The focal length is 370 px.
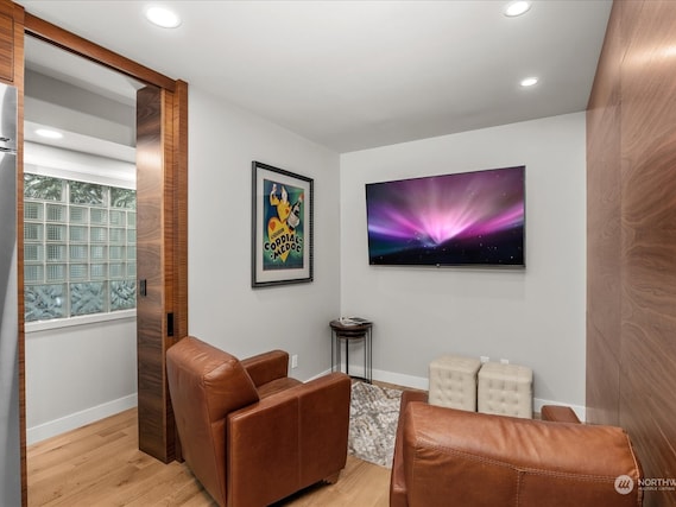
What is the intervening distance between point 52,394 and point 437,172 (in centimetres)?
376

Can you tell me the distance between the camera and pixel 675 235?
95cm

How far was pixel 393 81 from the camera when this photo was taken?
2510 millimetres

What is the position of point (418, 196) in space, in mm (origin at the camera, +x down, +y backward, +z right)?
(-558, -3657, 786)

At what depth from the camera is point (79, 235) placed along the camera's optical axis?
2967 millimetres

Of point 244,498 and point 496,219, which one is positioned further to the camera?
point 496,219

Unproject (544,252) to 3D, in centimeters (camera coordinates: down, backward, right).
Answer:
(-1, -324, 177)

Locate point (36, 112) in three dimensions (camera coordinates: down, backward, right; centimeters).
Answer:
(-96, -246, -205)

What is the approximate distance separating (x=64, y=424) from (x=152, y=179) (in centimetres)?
200

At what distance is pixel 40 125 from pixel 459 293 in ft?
11.8

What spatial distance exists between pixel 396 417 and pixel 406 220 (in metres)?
1.82

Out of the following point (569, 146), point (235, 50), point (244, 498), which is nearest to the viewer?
point (244, 498)

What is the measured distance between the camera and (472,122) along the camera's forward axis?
10.9ft

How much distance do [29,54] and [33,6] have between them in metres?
0.74

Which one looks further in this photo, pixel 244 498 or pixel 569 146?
pixel 569 146

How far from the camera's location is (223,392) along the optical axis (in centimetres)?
171

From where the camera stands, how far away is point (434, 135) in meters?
3.68

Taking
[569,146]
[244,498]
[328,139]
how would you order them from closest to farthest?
[244,498] < [569,146] < [328,139]

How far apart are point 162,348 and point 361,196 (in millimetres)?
2578

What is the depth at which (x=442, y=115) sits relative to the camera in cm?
314

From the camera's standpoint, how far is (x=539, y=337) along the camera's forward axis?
326cm

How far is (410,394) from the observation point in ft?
6.17

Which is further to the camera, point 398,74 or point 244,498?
point 398,74
